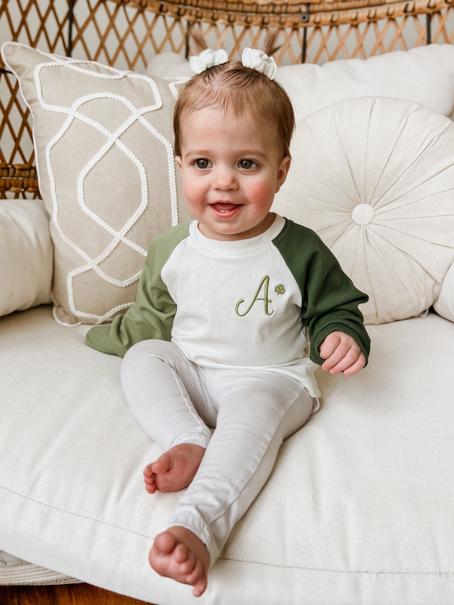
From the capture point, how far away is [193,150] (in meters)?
0.72

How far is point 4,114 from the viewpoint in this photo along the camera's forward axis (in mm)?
1269

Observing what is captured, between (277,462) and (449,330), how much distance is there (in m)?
0.54

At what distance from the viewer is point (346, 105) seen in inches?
42.6

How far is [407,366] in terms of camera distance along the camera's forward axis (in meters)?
0.88

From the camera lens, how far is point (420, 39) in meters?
1.44

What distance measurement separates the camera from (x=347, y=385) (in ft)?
2.79

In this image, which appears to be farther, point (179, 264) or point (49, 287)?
point (49, 287)

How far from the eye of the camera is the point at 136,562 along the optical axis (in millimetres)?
562

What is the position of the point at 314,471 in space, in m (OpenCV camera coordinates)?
(0.11, 0.21, 0.65)

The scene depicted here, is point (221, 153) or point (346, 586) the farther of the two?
point (221, 153)

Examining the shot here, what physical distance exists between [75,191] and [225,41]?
3.37 feet

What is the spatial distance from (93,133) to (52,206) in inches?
6.4

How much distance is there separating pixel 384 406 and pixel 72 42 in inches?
51.5

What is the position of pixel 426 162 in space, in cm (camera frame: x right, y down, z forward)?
(41, -29, 105)

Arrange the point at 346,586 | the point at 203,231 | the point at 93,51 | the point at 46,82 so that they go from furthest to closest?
the point at 93,51
the point at 46,82
the point at 203,231
the point at 346,586

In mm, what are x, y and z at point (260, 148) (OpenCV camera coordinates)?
(46, -213, 708)

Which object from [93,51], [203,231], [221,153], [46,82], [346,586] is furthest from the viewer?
[93,51]

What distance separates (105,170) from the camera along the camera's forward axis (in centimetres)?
100

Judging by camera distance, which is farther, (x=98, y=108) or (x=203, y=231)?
(x=98, y=108)

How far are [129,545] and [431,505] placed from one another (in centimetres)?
35

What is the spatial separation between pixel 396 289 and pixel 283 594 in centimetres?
70

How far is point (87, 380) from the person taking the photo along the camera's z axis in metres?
0.82
